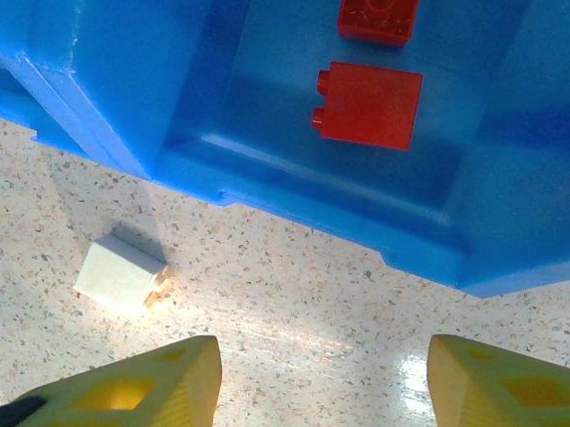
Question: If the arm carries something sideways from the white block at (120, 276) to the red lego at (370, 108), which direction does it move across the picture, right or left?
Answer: right

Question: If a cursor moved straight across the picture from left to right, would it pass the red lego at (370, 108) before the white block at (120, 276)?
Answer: no

